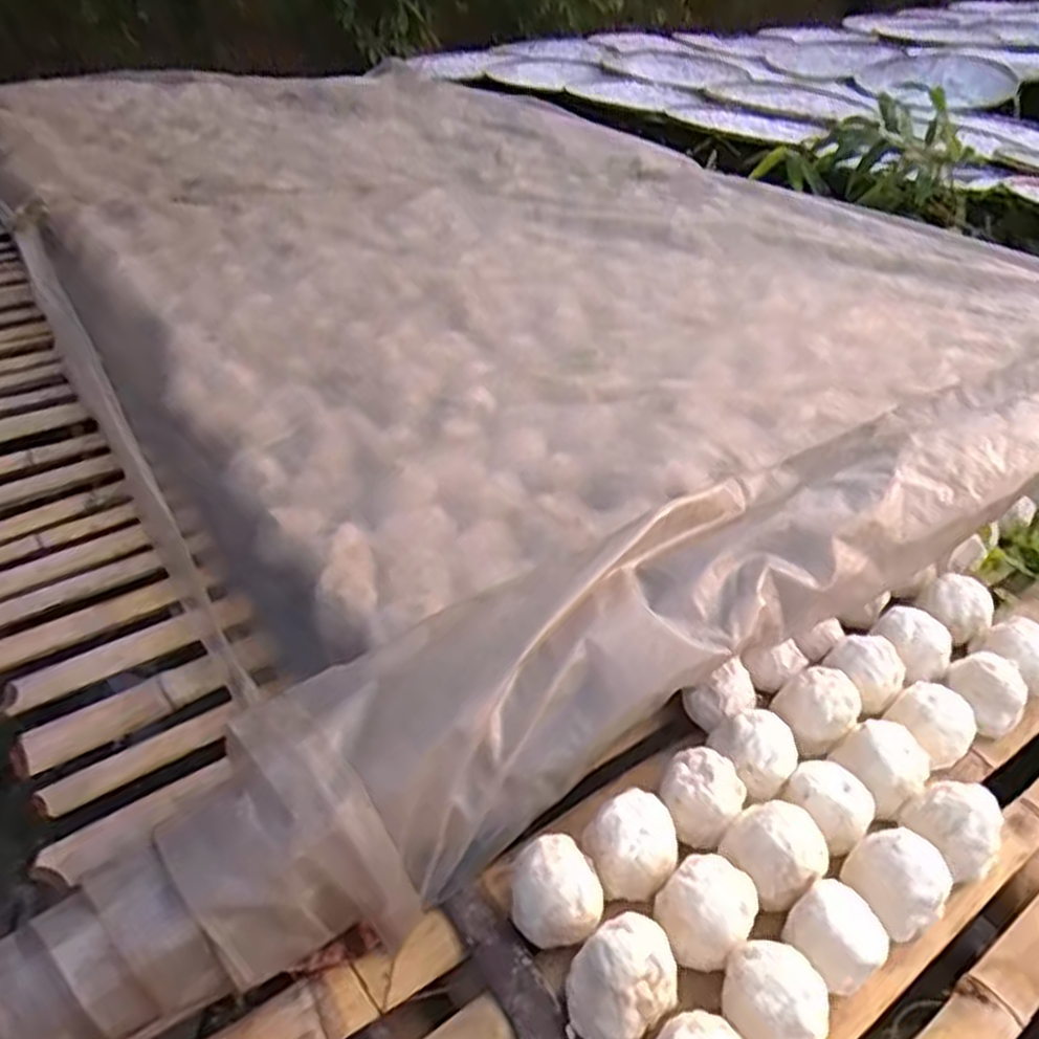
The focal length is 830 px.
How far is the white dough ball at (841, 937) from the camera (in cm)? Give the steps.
Endpoints: (800, 897), (871, 975)
Actual size ~ 7.7 cm
Size in the image = sqrt((871 - 800)**2 + (975 - 897)**2) = 105 px
Depth = focal length * actual size / size in the image = 830 * 7.7 / 105 = 60.9 cm
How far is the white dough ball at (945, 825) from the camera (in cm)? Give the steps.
Endpoints: (916, 795), (988, 870)
Actual size ~ 8.6 cm
Size in the image = sqrt((988 - 916)**2 + (870 - 795)**2) = 104 px
Depth = focal length * actual size / size in the image = 830 * 8.6 / 104 = 68.6 cm
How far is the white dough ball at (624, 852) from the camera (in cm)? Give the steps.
Endpoints: (631, 788), (631, 902)
Actual size ~ 8.9 cm
Size in the image = 902 - 788 = 114 px
Depth = focal length * actual size / size in the image = 830 * 8.9 / 114 = 64.8 cm
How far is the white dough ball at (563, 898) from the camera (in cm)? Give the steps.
Endpoints: (555, 833), (555, 949)
Actual size ~ 8.7 cm
Size in the image = 949 - 833 = 116 px
Depth = focal length * actual size / size in the image = 830 * 8.7 / 116 = 62.2 cm
